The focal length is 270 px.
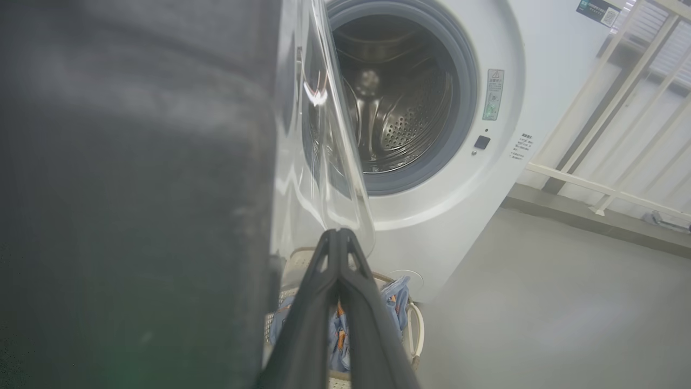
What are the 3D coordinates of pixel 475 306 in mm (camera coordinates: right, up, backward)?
(369, -334, -747)

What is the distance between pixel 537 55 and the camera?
374 millimetres

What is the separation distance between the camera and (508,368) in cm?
60.7

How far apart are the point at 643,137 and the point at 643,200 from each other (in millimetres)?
352

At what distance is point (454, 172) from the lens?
0.501 meters

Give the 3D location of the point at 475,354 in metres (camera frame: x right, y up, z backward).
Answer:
(0.310, -0.394, -0.623)

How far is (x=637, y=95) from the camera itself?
107.8cm

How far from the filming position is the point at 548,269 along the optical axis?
3.196 feet

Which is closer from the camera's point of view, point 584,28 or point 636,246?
point 584,28

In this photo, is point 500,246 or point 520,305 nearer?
point 520,305

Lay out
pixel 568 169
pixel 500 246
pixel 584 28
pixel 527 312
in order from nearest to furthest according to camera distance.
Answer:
pixel 584 28 < pixel 527 312 < pixel 500 246 < pixel 568 169

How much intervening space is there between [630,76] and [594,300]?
36.58 inches

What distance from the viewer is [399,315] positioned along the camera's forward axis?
497 mm

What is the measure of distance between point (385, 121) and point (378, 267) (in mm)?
406

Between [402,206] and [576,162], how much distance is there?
1.304 m

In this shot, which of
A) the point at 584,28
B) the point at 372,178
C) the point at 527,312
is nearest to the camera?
the point at 584,28

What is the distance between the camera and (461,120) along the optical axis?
444mm

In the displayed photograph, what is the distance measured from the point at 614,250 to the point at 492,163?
127.8 cm

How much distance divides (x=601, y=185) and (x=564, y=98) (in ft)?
4.309

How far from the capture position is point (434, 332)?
2.122ft

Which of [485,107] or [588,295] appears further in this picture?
[588,295]

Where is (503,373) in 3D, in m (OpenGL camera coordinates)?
(0.364, -0.425, -0.595)

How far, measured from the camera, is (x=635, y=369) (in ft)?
2.191
